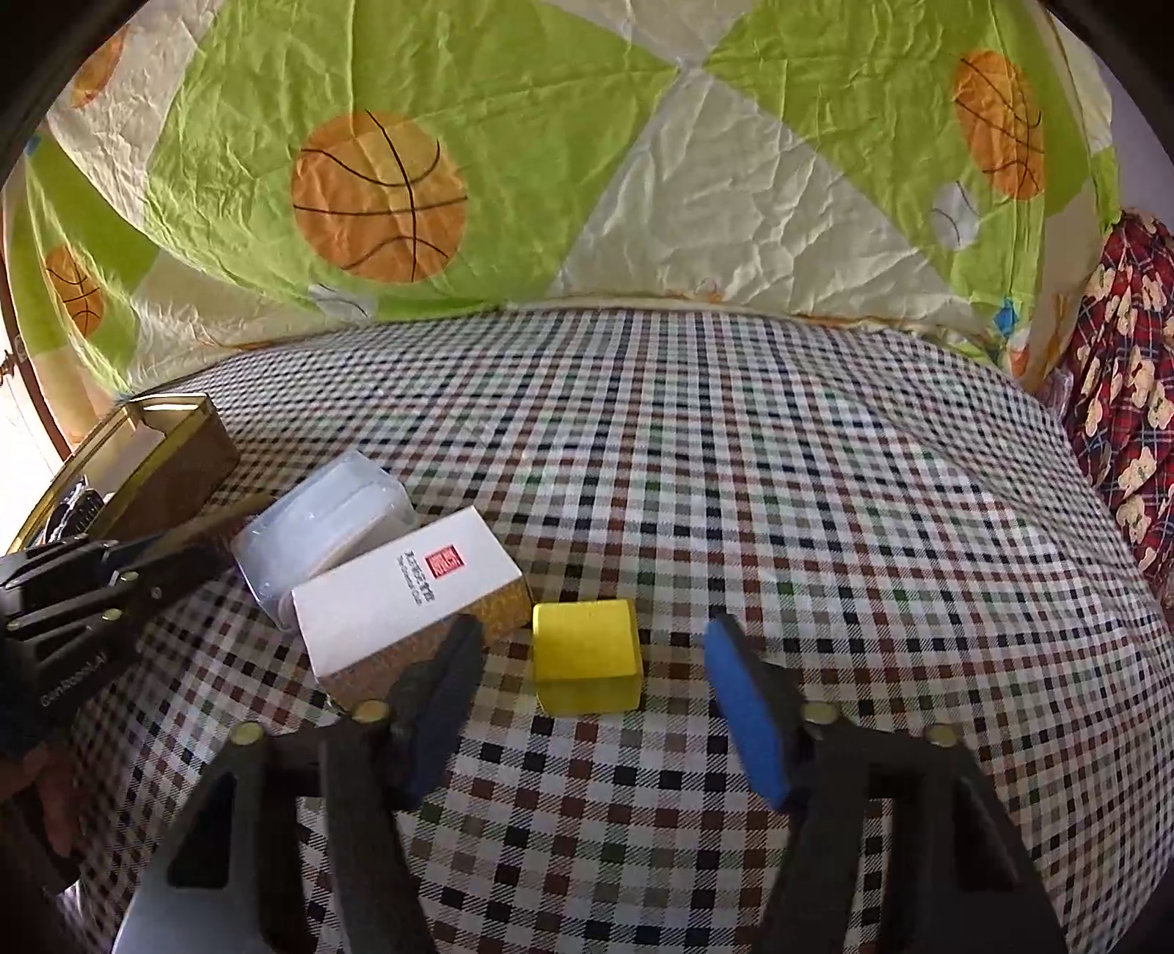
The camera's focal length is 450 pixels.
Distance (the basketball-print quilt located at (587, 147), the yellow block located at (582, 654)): 12.3 in
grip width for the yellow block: 1.1 in
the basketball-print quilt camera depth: 9.4 in
